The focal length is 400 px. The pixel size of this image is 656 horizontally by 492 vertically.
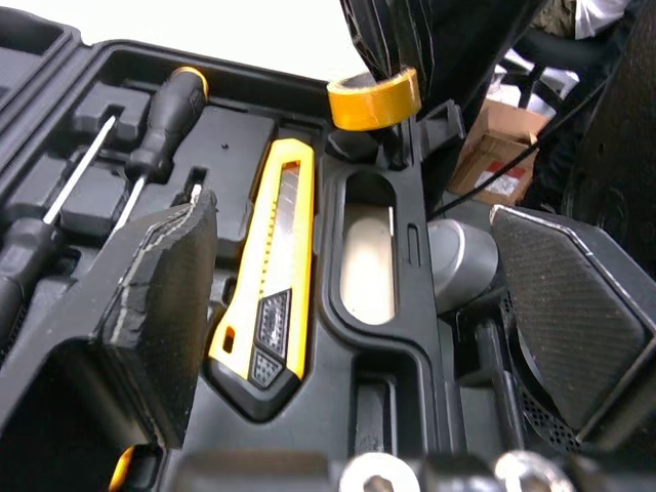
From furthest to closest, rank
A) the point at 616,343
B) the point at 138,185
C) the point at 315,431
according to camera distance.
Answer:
the point at 138,185
the point at 315,431
the point at 616,343

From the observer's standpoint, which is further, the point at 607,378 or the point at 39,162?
the point at 39,162

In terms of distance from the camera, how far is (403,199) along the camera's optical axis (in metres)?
0.200

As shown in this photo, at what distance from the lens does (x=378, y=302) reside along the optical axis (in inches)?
7.33

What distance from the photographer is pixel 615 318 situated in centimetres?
6.1

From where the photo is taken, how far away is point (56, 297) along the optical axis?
14.6cm

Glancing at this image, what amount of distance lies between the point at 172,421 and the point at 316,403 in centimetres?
7.9

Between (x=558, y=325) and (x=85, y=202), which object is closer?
(x=558, y=325)

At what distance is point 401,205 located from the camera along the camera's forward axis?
197 mm

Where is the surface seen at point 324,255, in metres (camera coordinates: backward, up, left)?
(-0.173, -0.004, 0.001)

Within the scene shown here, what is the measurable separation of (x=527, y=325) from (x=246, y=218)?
12.8 centimetres

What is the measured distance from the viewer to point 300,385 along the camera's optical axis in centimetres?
14.3

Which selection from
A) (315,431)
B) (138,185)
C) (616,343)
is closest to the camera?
(616,343)

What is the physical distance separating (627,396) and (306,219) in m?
0.146

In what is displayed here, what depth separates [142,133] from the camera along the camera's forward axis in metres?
0.208

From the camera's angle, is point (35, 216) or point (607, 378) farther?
point (35, 216)

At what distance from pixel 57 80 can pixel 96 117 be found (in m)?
0.027

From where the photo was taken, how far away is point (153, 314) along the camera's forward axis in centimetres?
6.0

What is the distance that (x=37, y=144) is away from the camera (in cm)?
17.7

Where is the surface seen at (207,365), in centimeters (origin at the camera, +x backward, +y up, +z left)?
(-14.2, -4.2, 4.2)

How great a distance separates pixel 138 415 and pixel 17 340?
10.6 centimetres

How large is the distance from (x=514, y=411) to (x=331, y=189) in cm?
12.1

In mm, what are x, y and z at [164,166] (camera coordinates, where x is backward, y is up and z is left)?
(-189, 37, 77)
